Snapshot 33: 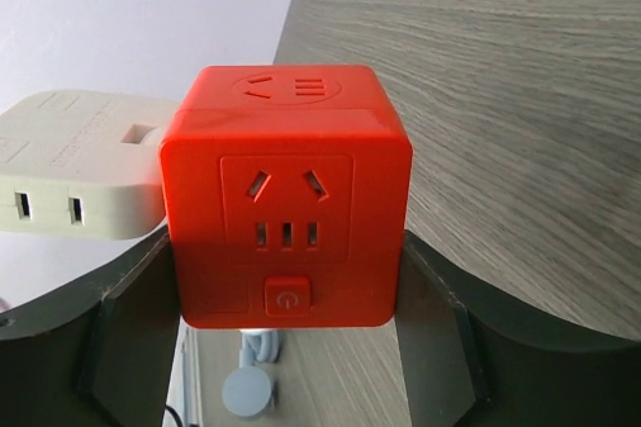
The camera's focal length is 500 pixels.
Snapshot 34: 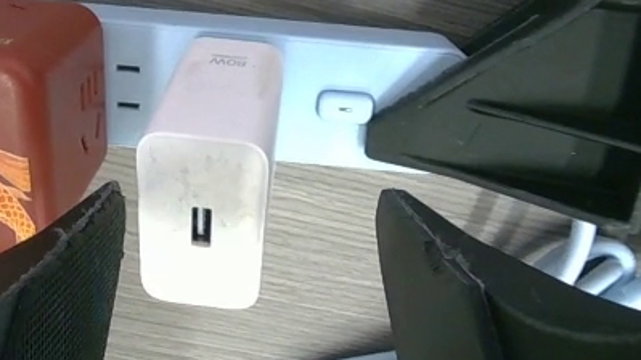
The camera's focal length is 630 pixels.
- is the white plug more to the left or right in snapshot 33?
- Left
